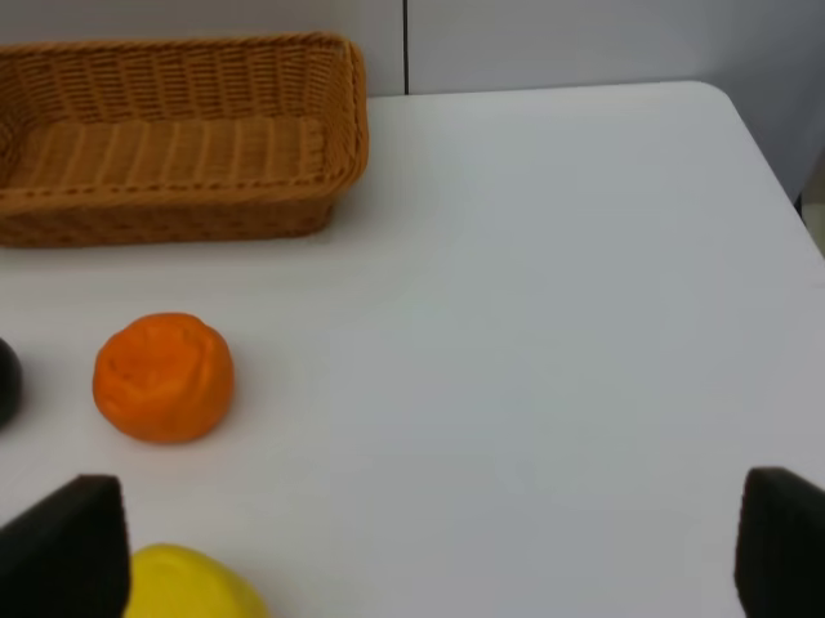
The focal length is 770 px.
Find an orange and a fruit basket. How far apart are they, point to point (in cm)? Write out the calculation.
Orange: at (164, 374), depth ~ 42.0 cm
Fruit basket: at (199, 138), depth ~ 61.5 cm
Offset across the image ~ 17.4 cm
Depth offset = 61.5 - 42.0 = 19.5 cm
Total distance = sqrt(offset across the image**2 + depth offset**2) = sqrt(17.4**2 + 19.5**2) = 26.1 cm
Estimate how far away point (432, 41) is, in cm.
63.4
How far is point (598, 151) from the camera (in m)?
0.621
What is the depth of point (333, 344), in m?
0.492
